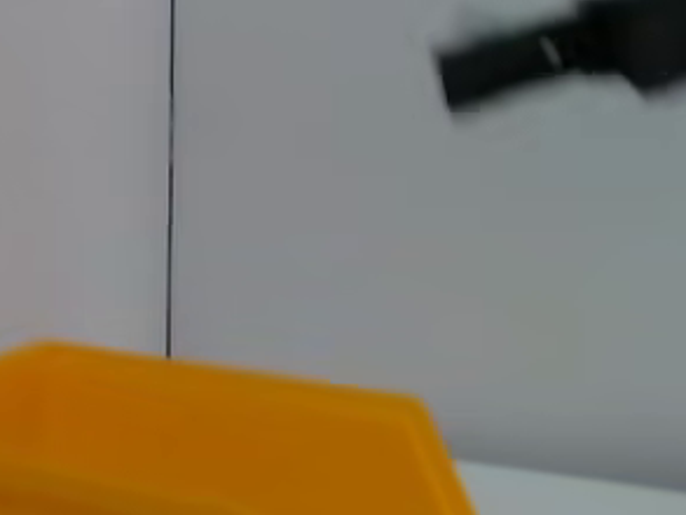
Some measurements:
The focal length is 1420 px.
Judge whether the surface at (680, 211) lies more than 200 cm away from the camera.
no
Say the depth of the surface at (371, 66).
around 86.3 cm
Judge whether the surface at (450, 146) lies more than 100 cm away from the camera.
no
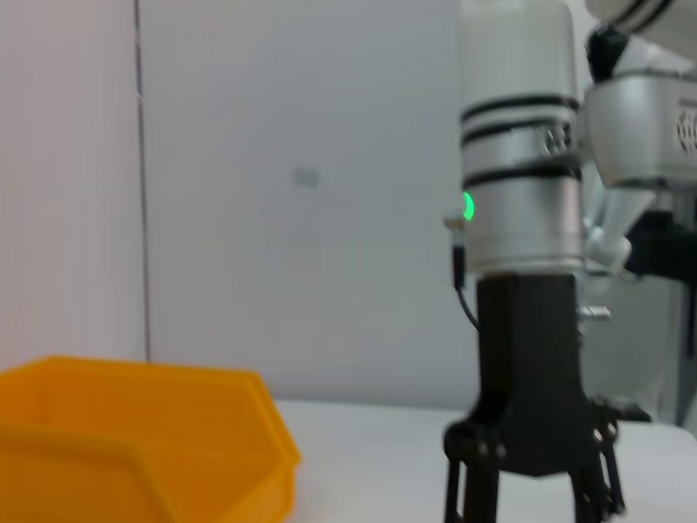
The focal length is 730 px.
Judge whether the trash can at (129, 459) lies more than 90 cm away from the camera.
no
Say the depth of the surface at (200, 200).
around 84.9 cm
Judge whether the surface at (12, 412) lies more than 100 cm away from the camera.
no
